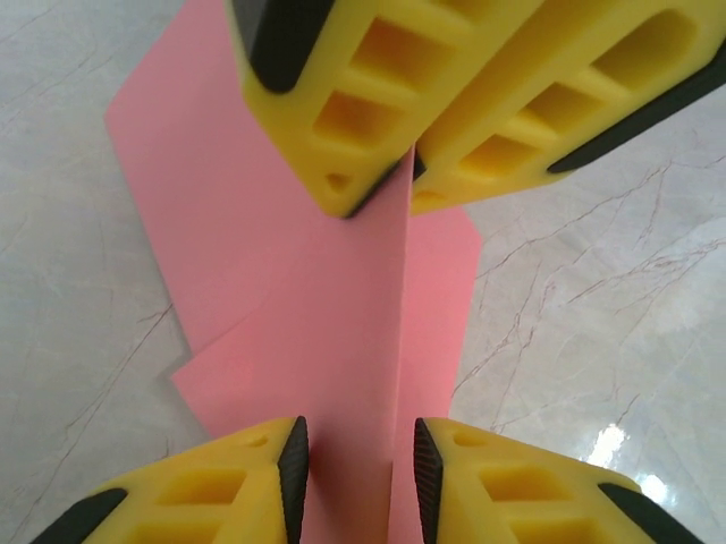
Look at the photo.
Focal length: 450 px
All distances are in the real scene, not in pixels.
**Question:** how far is it the spot at pixel column 522, row 226 to the spot at pixel column 559, row 333
**Answer:** About 40 mm

**Question:** Which one's further back, the spot at pixel column 559, row 333 or the spot at pixel column 377, row 37?
**Answer:** The spot at pixel column 559, row 333

**Question:** Check which of the spot at pixel column 61, row 525 and the spot at pixel column 632, row 289 is farther from the camera.
**Answer:** The spot at pixel column 632, row 289

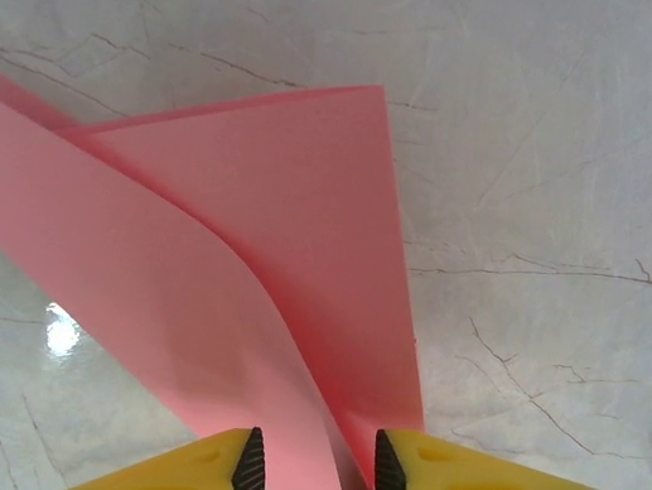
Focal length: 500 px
**Question:** how far is it the spot at pixel column 265, row 185 to the spot at pixel column 385, row 483
**Answer:** About 57 mm

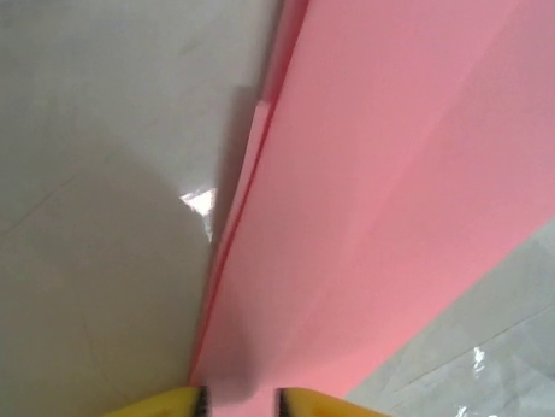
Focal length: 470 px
**Question:** how far is it the spot at pixel column 335, row 293 to the spot at pixel column 310, row 56
**Answer:** About 51 mm

